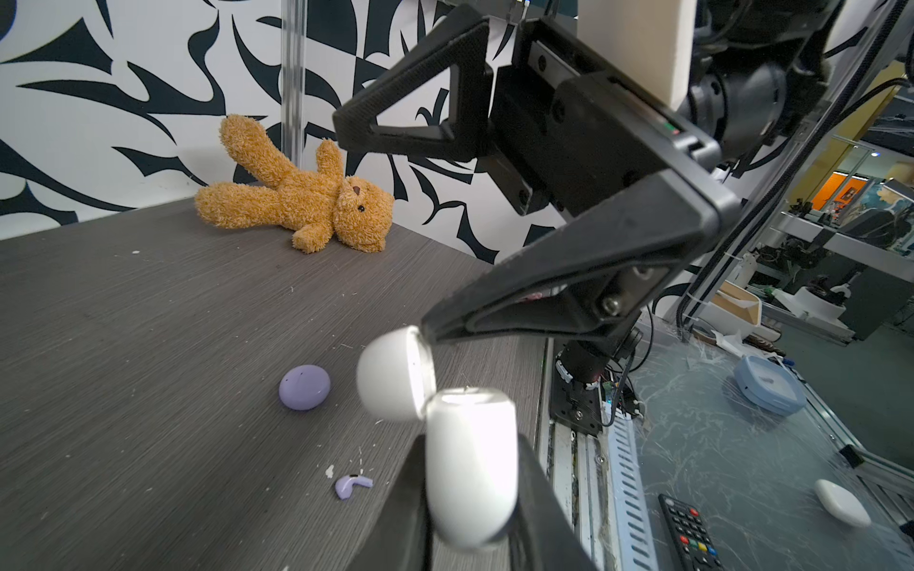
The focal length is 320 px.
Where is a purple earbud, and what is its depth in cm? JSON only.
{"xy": [344, 487], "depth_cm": 28.1}
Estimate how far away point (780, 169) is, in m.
0.570
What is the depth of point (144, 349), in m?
0.339
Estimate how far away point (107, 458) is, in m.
0.259
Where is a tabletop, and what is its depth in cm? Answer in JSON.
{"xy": [148, 321], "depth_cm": 36.6}
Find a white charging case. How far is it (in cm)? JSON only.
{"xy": [470, 459], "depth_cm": 6.1}
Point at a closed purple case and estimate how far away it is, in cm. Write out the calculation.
Location: (303, 387)
Edges: (304, 365), (304, 410)
Size in the image = 410 - 365 = 45 px
Actual size ≈ 4.5 cm
Depth = focal length * actual size / size in the image = 320 * 4.5 / 45 = 32.0 cm
